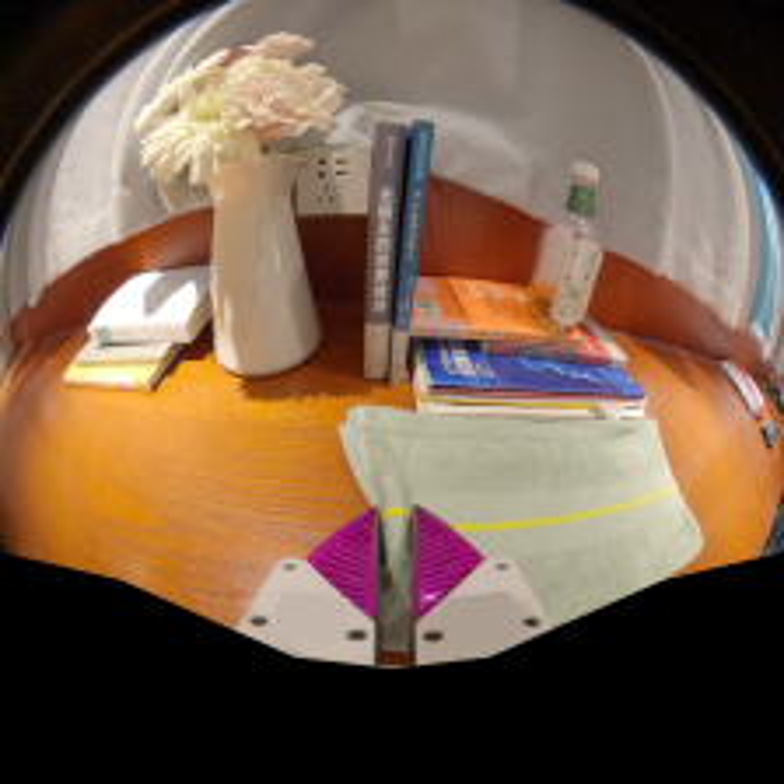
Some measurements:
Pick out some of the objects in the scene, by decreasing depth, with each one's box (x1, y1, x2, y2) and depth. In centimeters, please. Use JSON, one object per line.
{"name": "orange book", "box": [410, 276, 584, 350], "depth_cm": 33.2}
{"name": "blue paperback book", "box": [420, 340, 644, 399], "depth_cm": 29.7}
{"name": "white power outlet", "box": [298, 147, 371, 217], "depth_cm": 28.9}
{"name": "white vase", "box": [210, 154, 322, 378], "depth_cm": 27.5}
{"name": "clear plastic bottle", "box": [532, 161, 602, 332], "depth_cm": 25.0}
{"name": "gray book", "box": [364, 122, 406, 378], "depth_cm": 16.1}
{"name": "blue upright book", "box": [388, 119, 434, 382], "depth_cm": 15.7}

